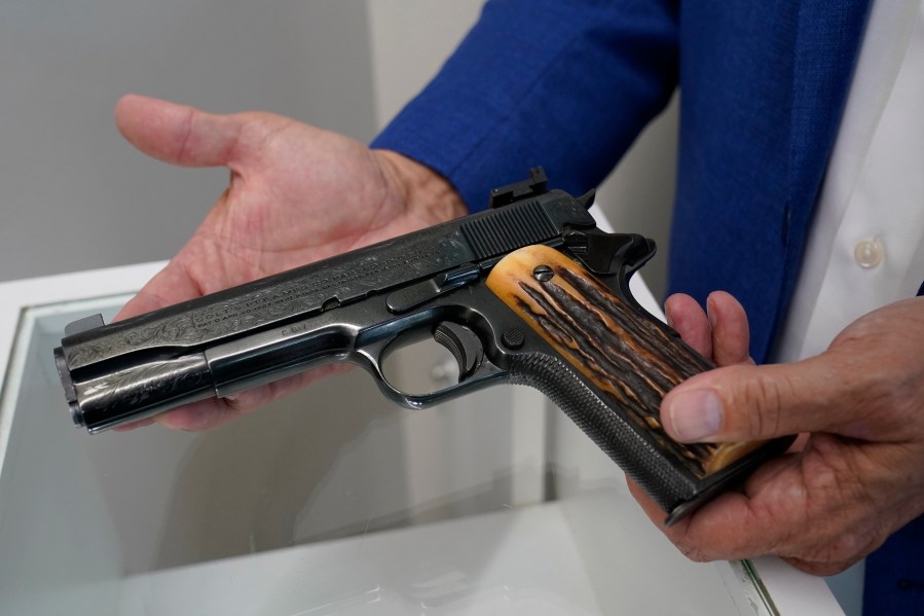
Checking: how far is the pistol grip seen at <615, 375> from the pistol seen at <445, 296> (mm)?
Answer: 72
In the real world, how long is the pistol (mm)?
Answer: 244
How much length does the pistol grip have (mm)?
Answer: 99
